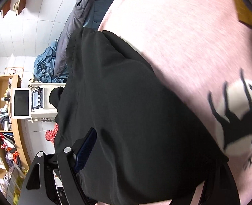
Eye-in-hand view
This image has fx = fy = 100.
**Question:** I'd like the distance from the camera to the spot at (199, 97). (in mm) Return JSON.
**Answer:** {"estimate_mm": 95}

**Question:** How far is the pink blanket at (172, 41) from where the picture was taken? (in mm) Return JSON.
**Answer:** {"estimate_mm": 110}

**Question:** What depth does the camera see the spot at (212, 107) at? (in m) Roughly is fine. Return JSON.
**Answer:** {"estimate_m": 0.08}

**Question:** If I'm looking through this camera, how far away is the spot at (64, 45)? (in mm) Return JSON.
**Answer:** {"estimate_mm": 798}

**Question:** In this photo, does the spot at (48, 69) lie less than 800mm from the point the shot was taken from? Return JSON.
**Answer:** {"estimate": false}

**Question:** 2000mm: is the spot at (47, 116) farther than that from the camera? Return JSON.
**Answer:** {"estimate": false}

